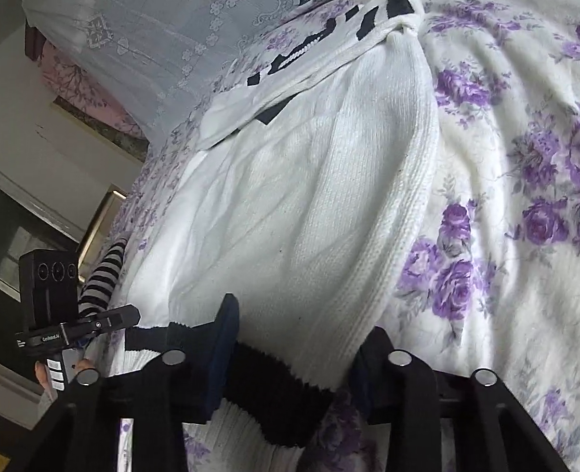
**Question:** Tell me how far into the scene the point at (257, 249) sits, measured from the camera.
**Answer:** 6.7 inches

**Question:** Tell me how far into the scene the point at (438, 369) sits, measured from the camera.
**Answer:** 3.3 inches

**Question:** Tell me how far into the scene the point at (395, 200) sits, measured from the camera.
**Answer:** 4.3 inches

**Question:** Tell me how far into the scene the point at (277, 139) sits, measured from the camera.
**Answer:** 9.9 inches

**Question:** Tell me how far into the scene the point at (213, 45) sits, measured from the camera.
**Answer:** 29.9 inches

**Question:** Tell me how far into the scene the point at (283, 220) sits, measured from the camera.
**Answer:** 6.7 inches

